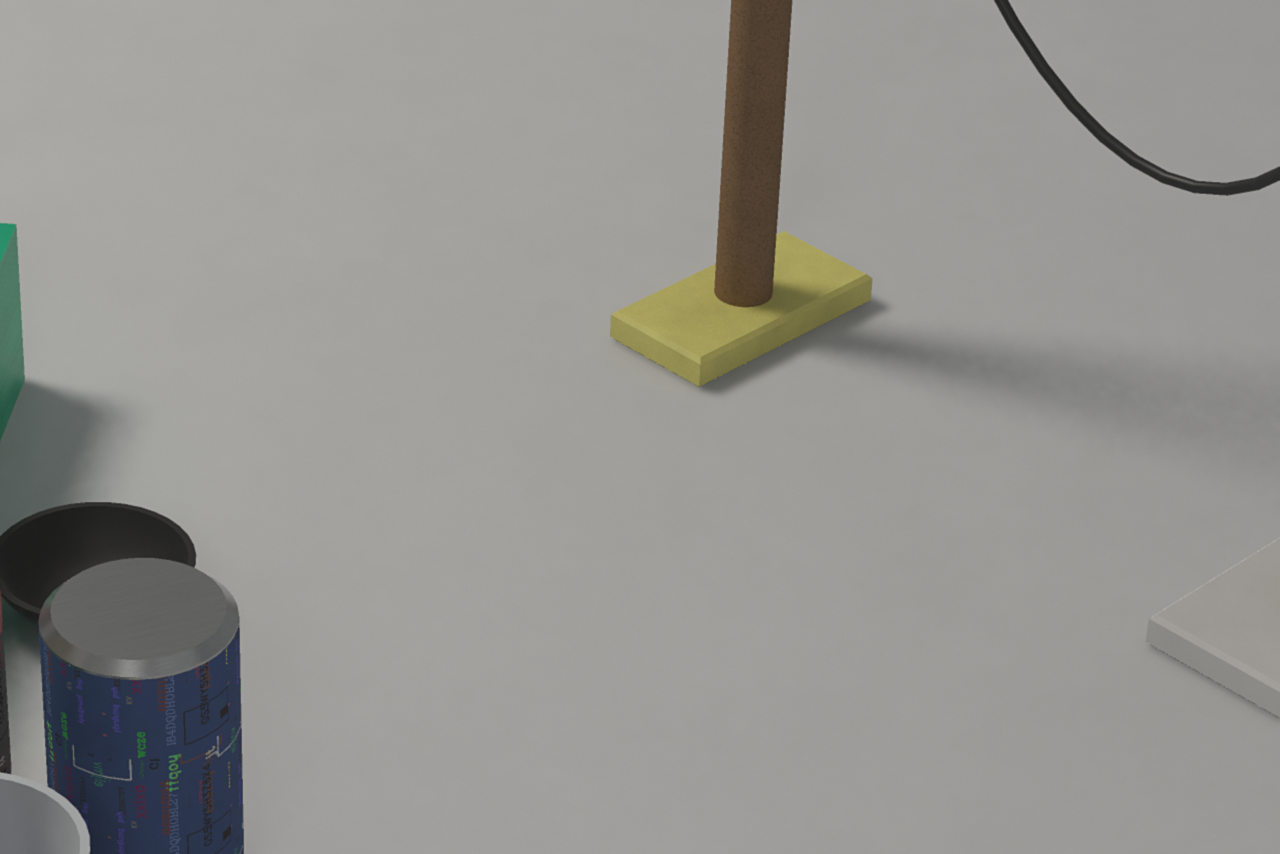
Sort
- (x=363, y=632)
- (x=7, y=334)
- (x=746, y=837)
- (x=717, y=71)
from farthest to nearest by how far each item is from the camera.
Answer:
(x=717, y=71) → (x=7, y=334) → (x=363, y=632) → (x=746, y=837)

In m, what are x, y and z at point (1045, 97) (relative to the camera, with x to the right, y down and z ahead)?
(0.196, -0.159, 1.879)

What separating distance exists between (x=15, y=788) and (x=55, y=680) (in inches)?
1.64

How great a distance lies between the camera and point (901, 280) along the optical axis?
5.670 feet

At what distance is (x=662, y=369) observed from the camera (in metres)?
1.658

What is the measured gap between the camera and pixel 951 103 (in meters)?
1.870

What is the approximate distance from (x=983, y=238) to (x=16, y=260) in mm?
443

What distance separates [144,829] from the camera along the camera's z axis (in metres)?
1.299

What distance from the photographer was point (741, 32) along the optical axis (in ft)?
5.269

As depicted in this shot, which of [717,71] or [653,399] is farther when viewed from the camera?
[717,71]

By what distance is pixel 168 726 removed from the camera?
4.196 ft

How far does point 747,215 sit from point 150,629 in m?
0.451

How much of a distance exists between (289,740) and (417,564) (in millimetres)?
122

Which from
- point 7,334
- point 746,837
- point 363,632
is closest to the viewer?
point 746,837

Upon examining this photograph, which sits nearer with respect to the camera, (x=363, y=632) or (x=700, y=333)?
(x=363, y=632)

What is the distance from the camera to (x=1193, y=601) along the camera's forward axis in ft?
4.934

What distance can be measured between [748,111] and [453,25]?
0.331 meters

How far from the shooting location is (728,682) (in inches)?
57.99

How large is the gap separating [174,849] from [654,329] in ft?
1.399

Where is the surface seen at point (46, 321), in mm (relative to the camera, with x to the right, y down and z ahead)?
(-254, -45, 1671)

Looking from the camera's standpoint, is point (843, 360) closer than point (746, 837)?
No

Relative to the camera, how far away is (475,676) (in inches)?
57.87

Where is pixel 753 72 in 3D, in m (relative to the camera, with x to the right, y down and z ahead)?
(0.047, -0.147, 1.613)
